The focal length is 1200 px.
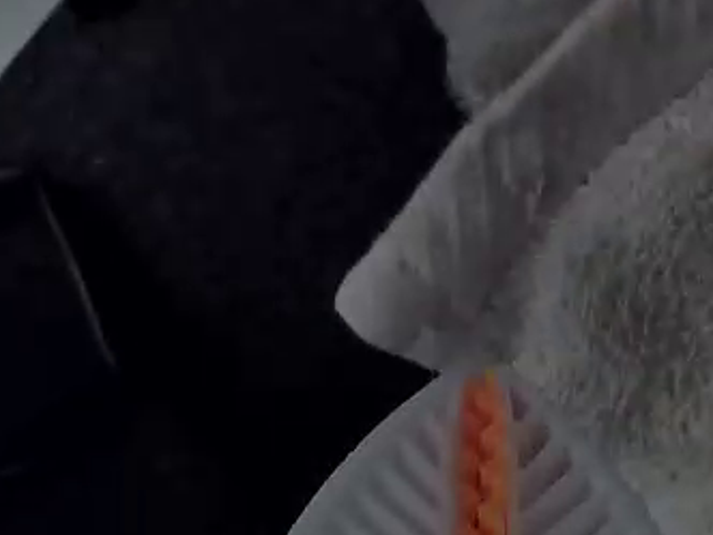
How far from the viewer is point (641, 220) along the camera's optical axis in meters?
0.160

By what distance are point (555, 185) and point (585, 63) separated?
1.8cm

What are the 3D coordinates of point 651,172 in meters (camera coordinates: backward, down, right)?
(-0.159, -0.013, 0.040)

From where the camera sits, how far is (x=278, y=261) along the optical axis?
287 mm

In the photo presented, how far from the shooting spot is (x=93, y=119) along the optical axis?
0.363m

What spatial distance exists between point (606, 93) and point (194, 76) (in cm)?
19.6

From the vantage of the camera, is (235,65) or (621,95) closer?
(621,95)

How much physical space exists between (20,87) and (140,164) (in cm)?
9.6

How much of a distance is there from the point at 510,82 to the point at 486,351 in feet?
0.126

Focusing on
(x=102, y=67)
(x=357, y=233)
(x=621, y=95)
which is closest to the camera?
(x=621, y=95)

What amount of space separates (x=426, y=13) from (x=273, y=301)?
0.078 meters

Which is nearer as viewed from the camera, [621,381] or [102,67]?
[621,381]

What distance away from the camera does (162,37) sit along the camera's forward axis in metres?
0.352

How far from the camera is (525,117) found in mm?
157

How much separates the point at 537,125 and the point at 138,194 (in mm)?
196

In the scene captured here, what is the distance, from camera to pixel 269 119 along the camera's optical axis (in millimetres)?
306

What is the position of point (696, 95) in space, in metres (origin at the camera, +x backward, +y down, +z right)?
(-0.159, -0.024, 0.047)

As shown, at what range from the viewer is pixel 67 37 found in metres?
0.393

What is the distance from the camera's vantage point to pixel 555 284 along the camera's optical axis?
0.539 ft

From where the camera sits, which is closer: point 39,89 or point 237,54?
point 237,54

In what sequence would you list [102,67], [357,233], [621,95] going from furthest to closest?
[102,67] → [357,233] → [621,95]

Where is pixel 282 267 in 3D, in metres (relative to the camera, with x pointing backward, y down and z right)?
(-0.286, 0.000, -0.018)

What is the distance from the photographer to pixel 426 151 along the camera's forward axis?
10.47 inches
